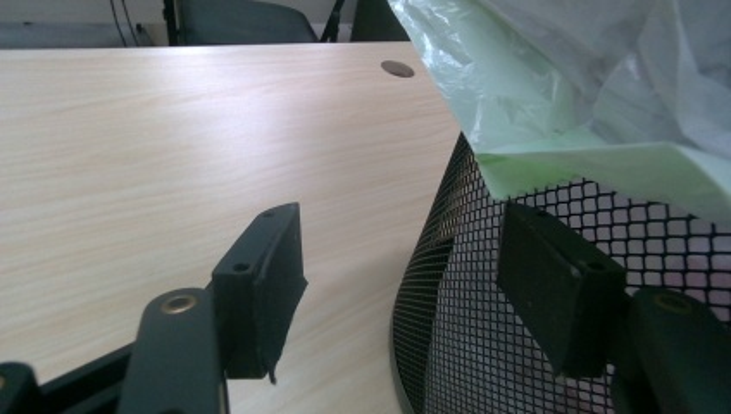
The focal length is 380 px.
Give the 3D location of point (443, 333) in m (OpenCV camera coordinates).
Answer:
(0.038, 0.061, 0.180)

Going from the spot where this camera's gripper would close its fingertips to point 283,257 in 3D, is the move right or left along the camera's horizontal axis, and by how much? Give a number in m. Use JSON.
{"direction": "left", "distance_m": 0.029}

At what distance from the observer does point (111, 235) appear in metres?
0.248

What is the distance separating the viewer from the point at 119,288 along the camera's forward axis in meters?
0.225

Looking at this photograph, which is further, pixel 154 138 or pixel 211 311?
pixel 154 138

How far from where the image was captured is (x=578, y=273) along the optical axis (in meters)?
0.070

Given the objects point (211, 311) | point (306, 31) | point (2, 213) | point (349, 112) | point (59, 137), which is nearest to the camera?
point (211, 311)

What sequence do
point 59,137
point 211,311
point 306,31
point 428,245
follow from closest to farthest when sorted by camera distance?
point 211,311, point 428,245, point 59,137, point 306,31

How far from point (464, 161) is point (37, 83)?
393 millimetres

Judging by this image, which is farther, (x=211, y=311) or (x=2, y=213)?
(x=2, y=213)

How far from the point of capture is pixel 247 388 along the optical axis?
20.0 cm

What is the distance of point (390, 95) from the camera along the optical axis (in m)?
0.471

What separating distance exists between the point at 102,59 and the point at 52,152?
0.152m

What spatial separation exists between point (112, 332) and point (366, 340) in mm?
145

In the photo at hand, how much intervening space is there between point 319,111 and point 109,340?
28.5 centimetres

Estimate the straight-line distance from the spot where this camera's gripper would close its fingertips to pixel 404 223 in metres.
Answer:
0.203

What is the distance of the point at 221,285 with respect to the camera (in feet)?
0.232

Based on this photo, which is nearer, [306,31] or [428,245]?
[428,245]

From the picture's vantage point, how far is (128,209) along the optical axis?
0.265m

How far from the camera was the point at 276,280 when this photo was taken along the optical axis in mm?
83

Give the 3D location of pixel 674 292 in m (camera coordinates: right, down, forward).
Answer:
(0.057, 0.016, 0.069)

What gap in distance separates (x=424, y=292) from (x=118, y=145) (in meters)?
0.276

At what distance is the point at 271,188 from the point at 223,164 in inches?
1.90

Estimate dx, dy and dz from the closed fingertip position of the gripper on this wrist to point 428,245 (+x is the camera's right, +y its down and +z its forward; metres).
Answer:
(0.023, 0.013, 0.083)

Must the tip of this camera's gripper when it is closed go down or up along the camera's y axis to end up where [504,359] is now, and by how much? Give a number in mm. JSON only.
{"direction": "down", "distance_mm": 54}

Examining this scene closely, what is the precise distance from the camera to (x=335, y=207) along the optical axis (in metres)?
0.310

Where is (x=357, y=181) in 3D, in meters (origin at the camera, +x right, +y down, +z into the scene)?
(-0.007, -0.023, 0.339)
